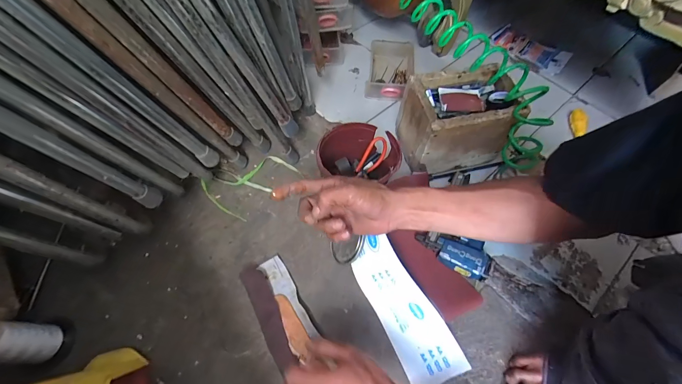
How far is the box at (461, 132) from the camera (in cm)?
65.3
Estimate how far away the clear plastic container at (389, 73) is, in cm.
81.8
